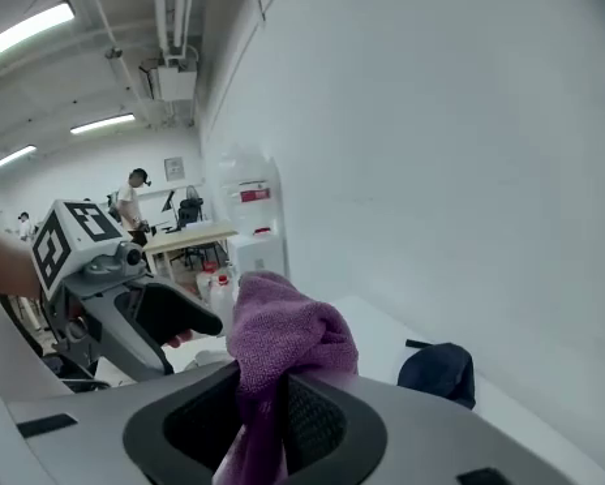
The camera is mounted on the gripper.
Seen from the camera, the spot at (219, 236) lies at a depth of 1748mm.
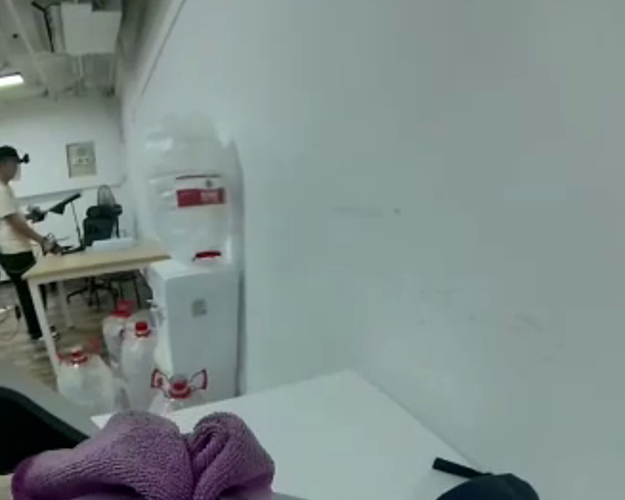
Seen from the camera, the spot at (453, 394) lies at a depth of 427mm.
